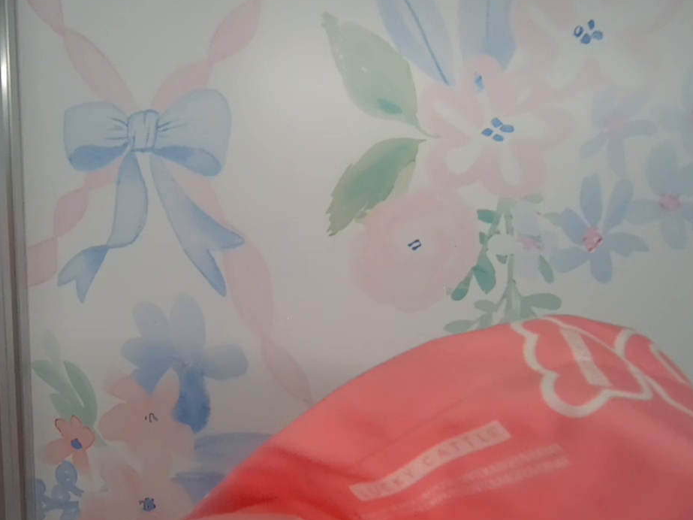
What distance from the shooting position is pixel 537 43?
40.0cm

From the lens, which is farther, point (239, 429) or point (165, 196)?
point (239, 429)

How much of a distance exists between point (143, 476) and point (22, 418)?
123 millimetres

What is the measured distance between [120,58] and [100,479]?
13.86 inches

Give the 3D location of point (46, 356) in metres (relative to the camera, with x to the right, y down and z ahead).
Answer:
(-0.275, 0.082, 0.407)

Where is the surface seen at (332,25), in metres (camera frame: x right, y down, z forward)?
(-0.016, -0.158, 0.391)

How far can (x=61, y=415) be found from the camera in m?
0.41

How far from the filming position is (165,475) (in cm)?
42.6

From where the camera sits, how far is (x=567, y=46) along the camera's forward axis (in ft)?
1.31

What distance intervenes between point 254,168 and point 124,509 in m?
0.32

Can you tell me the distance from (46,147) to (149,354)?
18.7cm

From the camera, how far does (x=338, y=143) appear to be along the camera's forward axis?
15.78 inches

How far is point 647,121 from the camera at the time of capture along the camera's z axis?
0.41 meters

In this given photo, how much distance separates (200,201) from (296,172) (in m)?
0.08

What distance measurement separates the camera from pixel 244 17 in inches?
15.21

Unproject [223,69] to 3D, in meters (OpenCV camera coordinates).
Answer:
(-0.097, -0.136, 0.389)

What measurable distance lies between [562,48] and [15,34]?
1.333 feet

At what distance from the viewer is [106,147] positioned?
0.39m

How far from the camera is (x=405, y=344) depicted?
1.376 ft
